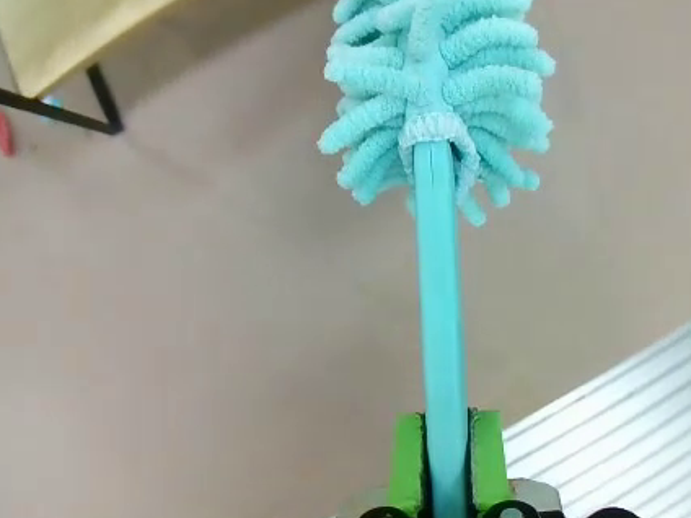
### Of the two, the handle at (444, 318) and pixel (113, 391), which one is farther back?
I think pixel (113, 391).

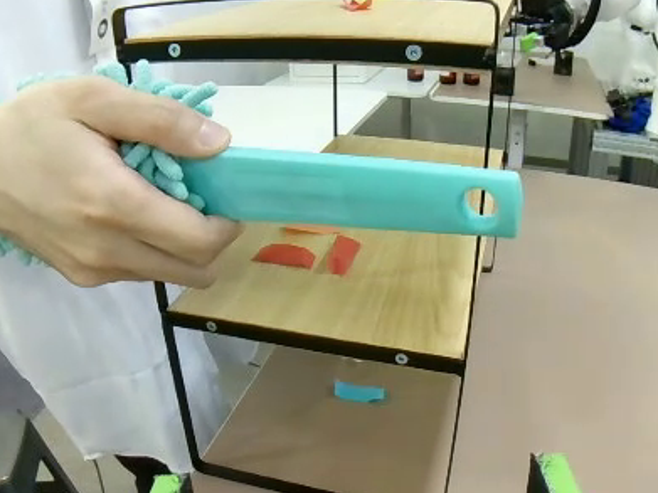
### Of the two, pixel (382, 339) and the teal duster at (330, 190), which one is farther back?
I think pixel (382, 339).

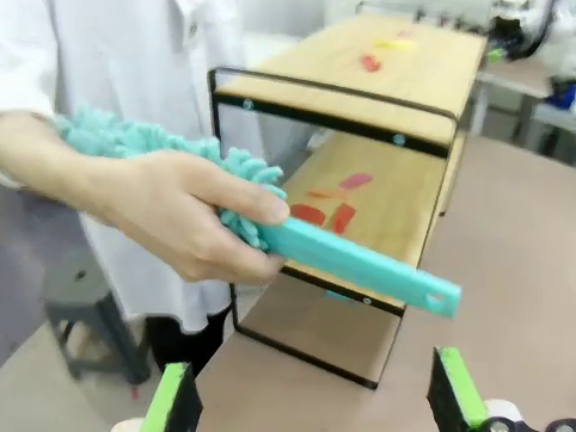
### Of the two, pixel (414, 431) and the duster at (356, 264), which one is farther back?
I think pixel (414, 431).

